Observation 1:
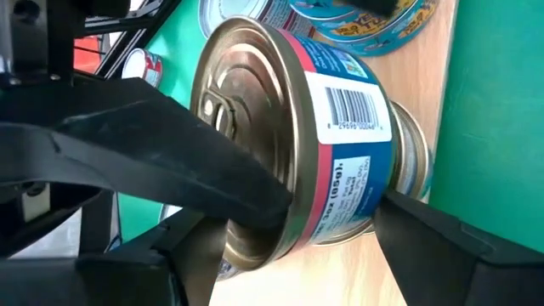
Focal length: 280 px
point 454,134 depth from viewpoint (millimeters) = 210
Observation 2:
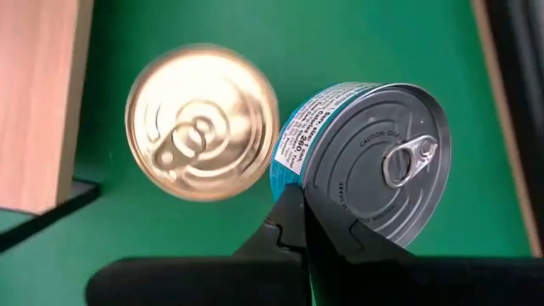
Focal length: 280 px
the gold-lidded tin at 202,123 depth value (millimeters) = 159
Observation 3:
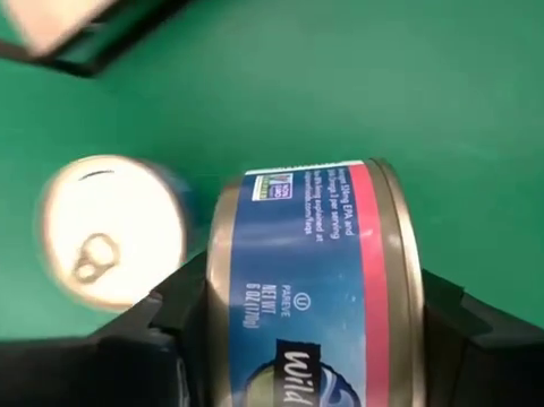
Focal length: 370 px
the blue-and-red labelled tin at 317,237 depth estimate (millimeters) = 81
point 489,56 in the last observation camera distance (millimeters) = 189
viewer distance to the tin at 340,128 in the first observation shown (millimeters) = 81
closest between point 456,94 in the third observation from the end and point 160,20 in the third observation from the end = point 456,94 in the third observation from the end
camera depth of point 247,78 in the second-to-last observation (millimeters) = 158
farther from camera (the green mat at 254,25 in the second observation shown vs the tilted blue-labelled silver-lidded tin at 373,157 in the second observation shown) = green mat
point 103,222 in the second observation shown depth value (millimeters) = 210
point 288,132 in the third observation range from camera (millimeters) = 211
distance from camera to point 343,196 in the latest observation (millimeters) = 86
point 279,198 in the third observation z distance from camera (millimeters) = 89
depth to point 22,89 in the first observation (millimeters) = 69
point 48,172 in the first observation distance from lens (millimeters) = 64
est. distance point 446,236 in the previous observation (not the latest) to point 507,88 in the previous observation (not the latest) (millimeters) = 124
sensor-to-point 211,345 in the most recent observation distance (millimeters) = 77
